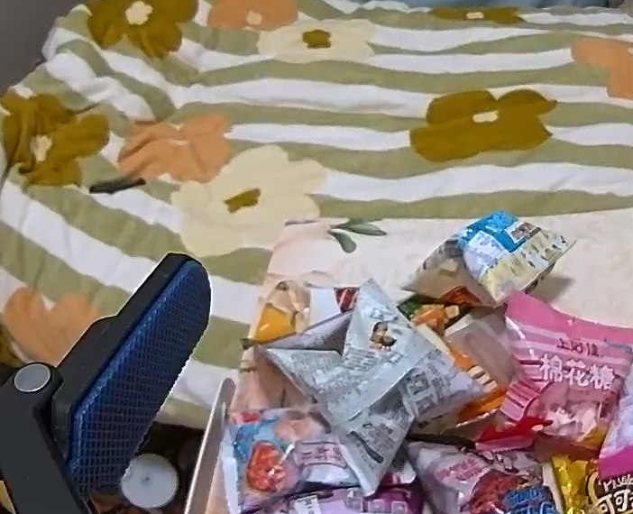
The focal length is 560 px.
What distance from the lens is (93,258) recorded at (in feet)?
2.904

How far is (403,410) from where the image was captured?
362mm

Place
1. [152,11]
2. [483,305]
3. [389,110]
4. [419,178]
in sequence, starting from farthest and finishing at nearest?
[152,11], [389,110], [419,178], [483,305]

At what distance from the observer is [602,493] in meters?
0.328

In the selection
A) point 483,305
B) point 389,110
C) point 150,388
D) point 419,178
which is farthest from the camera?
point 389,110

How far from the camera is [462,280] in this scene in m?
0.481

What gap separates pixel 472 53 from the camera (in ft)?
3.690

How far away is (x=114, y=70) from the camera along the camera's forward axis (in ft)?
3.804

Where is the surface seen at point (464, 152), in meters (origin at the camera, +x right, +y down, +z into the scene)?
(0.260, -0.181, 0.936)

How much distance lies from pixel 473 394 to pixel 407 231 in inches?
10.41

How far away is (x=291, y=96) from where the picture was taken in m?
1.139

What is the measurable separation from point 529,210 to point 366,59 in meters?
0.559

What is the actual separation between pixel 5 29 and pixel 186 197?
0.646 metres

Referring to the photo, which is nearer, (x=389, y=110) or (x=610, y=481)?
(x=610, y=481)

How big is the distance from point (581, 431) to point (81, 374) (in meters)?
0.362

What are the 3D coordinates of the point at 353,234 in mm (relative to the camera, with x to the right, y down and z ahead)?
(40, -26, 609)

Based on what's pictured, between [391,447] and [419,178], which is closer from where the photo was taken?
[391,447]

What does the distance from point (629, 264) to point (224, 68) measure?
1011mm

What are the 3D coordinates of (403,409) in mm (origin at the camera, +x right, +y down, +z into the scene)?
(53, 104, 362)

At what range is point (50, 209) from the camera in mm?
917

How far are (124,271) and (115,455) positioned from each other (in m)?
0.838

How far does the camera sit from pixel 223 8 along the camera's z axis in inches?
51.69

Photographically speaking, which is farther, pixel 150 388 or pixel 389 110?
pixel 389 110
